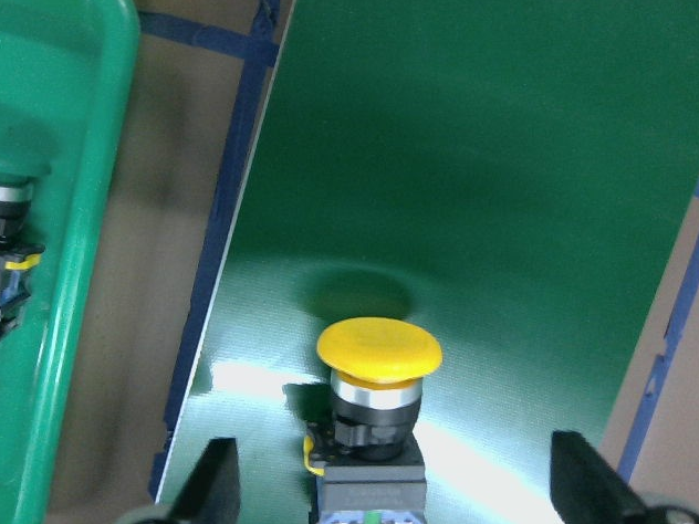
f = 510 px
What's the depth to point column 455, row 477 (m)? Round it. Around 0.19 metres.
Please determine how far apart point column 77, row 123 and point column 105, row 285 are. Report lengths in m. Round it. Around 0.07 metres.
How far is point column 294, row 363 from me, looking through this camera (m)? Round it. Around 0.18 metres.
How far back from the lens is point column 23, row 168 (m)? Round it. Around 0.19 metres.
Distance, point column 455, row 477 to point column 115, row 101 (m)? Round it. Around 0.19 metres.
